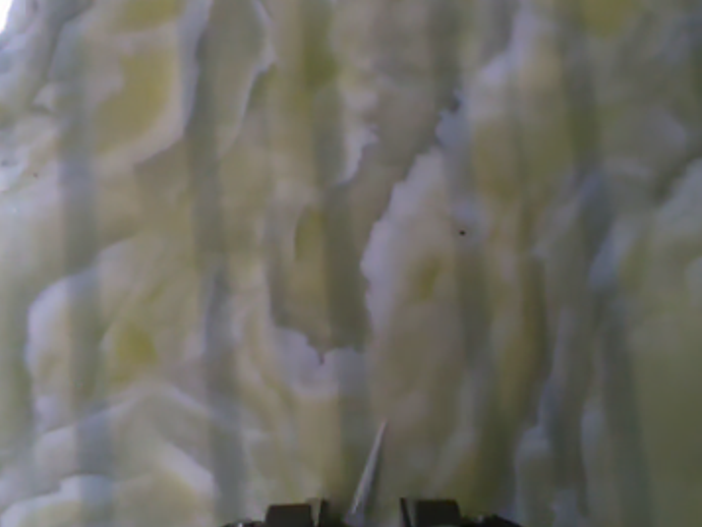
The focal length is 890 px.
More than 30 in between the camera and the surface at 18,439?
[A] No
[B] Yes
[A]
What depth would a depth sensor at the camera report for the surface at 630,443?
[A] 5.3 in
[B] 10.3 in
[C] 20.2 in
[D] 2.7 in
[B]
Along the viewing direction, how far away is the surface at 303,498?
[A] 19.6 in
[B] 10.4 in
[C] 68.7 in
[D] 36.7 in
[B]
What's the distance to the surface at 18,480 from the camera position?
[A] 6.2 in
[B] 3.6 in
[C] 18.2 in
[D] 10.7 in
[D]
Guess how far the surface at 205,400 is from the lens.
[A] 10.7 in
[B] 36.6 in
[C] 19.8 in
[A]
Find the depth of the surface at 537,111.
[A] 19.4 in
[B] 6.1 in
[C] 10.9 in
[C]
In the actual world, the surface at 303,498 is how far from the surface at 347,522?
0.6 in
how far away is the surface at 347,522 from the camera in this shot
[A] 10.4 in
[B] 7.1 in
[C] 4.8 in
[A]
